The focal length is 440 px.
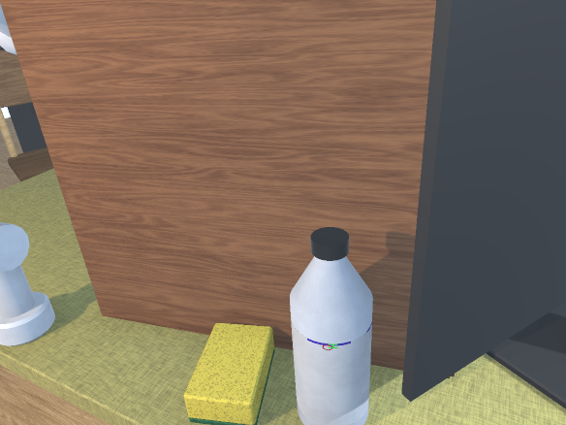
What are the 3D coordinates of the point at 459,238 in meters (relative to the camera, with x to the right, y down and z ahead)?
(0.099, 0.014, 0.245)

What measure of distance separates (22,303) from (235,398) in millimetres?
311

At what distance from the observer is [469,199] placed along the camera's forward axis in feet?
0.775

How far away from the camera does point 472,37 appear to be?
0.630ft

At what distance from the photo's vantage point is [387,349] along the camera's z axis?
1.509ft

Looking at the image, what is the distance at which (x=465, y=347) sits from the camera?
29.9 cm

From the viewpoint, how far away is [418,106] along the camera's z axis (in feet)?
1.113

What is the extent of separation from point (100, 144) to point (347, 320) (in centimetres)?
30.3

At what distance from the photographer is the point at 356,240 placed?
41.0 cm

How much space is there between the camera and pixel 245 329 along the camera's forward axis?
48.3 cm

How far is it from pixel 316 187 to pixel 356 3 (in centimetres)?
15.3

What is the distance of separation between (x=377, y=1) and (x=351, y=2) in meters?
0.019

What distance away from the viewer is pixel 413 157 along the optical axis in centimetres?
35.9

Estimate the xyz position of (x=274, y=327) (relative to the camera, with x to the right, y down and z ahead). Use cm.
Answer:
(-0.9, 13.0, 49.3)

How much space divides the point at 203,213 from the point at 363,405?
0.239 meters

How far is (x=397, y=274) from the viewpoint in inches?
16.29

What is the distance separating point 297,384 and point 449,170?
0.879 feet

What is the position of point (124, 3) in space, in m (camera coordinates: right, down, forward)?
(-0.135, -0.178, 0.369)
